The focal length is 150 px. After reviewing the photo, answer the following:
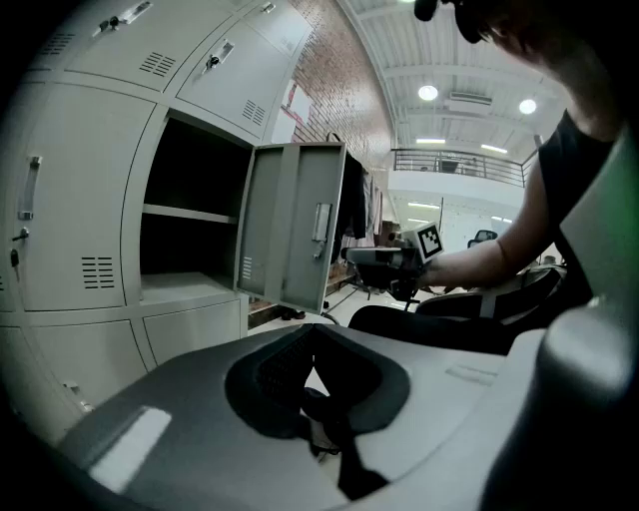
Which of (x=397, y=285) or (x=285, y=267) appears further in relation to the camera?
(x=285, y=267)

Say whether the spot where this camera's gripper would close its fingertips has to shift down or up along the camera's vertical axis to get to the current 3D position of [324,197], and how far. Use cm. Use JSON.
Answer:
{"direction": "up", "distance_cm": 18.8}

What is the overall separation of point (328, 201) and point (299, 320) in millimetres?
1273

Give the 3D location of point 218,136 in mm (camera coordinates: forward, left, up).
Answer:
(285, 262, 305)

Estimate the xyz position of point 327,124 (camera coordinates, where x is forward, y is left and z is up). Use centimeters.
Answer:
(130.4, -8.7, 138.0)

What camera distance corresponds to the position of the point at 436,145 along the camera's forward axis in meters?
3.419

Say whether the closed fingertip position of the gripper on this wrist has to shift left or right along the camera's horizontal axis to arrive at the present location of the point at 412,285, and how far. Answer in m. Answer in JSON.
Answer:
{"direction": "right", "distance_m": 0.171}

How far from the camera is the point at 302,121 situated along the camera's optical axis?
1006 mm

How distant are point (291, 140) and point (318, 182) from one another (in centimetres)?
94.8

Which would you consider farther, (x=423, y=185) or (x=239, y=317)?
(x=423, y=185)

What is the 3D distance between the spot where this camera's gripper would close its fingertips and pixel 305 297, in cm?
26.4

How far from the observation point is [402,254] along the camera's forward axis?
0.250 m

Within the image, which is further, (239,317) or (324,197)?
(239,317)

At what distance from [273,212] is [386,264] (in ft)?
0.962

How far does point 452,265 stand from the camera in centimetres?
25.3

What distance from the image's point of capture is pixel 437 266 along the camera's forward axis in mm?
261

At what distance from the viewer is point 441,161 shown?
11.025ft

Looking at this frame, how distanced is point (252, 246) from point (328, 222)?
0.216 m

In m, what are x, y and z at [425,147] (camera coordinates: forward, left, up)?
(3.599, -3.367, 3.410)

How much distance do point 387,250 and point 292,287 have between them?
242 mm

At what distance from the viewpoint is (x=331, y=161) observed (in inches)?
13.09

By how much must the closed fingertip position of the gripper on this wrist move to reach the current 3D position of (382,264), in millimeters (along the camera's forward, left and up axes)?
(151, -106, 34)

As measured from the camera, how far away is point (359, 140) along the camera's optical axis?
2.032 metres

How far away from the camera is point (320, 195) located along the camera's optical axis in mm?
342

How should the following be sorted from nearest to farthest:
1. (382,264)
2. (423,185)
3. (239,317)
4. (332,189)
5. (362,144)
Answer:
(382,264) < (332,189) < (239,317) < (362,144) < (423,185)

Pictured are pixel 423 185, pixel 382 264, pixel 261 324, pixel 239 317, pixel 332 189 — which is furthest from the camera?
pixel 423 185

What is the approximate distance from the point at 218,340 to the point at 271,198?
437mm
